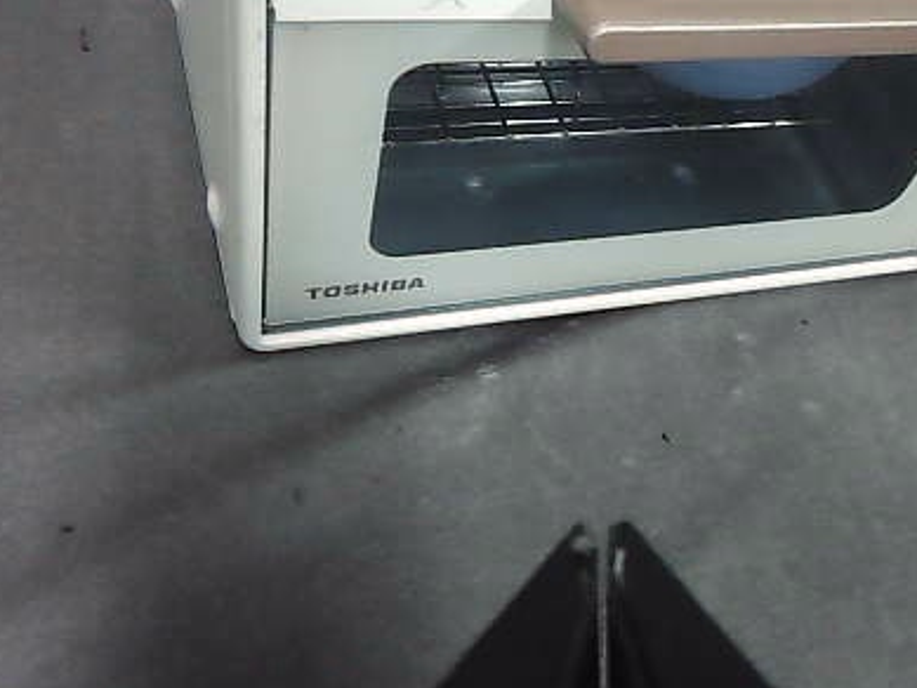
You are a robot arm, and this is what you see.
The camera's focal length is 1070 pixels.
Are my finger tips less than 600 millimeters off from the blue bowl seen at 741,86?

yep

